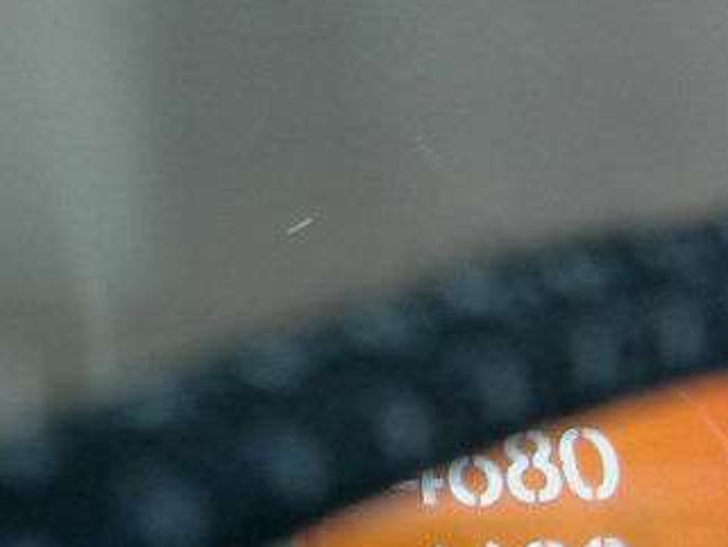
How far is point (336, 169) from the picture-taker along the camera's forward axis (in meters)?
0.21

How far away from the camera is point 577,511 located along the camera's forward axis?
171mm

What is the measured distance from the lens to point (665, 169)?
21.6cm

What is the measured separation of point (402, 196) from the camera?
0.687ft

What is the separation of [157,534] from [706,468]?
0.291ft

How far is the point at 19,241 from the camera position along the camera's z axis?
20.1 centimetres

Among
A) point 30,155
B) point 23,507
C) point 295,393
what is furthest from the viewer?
point 30,155

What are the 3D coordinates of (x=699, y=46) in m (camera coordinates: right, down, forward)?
(0.065, -0.045, 0.214)

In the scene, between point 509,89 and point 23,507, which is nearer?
point 23,507

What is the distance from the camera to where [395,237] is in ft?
0.69

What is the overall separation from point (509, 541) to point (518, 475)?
0.01m

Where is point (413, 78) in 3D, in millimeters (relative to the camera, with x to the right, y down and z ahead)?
(10, -38, 208)

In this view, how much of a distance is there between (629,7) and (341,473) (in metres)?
0.11

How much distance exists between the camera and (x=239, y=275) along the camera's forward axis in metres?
0.21

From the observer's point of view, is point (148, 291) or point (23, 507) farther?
point (148, 291)

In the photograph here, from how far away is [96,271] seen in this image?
7.99 inches

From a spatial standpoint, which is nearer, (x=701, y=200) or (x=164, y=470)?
(x=164, y=470)

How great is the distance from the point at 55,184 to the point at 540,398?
0.329ft

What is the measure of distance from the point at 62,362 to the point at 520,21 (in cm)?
11.2

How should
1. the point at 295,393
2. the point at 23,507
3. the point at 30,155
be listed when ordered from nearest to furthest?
1. the point at 23,507
2. the point at 295,393
3. the point at 30,155

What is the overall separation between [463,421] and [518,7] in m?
0.08

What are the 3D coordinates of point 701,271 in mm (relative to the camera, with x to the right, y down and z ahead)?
(67, -1, 218)

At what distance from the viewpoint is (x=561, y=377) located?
19.9 centimetres
